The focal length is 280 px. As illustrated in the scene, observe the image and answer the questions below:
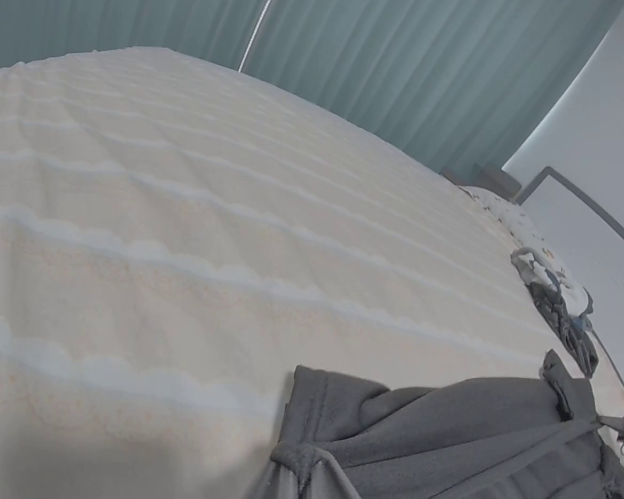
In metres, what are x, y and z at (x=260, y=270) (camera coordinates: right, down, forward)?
(-0.035, 0.013, 0.184)

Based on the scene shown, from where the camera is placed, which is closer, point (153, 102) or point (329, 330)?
point (329, 330)

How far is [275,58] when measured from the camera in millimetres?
1254

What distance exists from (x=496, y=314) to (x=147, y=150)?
1.565 feet

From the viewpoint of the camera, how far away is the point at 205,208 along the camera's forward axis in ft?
0.68

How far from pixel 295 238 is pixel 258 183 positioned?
84 millimetres

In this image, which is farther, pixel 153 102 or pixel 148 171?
pixel 153 102

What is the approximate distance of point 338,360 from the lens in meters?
0.16

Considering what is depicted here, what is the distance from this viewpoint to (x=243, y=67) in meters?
1.25

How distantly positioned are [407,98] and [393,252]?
1.50 meters

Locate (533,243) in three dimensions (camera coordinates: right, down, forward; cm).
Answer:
(92.5, -6.6, 99.4)

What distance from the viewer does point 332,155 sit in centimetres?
51.6

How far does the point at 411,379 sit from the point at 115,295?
0.19 metres

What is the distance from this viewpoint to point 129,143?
0.771 ft

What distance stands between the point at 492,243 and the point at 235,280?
850 mm

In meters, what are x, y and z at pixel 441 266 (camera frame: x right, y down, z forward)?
(0.179, 0.018, 0.366)

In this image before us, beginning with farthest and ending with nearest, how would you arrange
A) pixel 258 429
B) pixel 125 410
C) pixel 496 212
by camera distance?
1. pixel 496 212
2. pixel 258 429
3. pixel 125 410

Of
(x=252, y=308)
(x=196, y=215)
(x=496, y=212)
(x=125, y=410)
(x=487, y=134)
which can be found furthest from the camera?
(x=487, y=134)

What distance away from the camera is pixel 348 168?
49.7 centimetres

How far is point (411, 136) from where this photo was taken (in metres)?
1.61

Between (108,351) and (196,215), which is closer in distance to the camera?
(108,351)

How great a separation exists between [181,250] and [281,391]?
0.10m

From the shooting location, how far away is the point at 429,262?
35.4 centimetres
